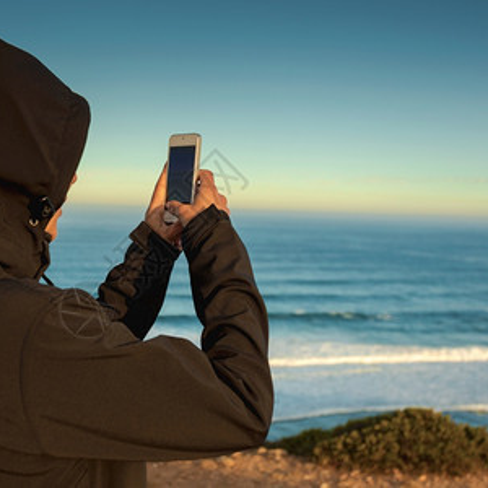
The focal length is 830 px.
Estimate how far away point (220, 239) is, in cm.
109.3
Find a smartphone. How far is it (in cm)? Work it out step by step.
Location: (183, 169)
Opposite edges: (174, 222), (187, 134)
Apparent size = √((187 − 174)² + (222 − 134)²) = 89 px
Actual size ≈ 13.5 cm
Depth = focal length × actual size ÷ apparent size = 830 × 13.5 ÷ 89 = 125.9 cm
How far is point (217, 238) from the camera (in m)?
1.09
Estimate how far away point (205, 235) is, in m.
1.10
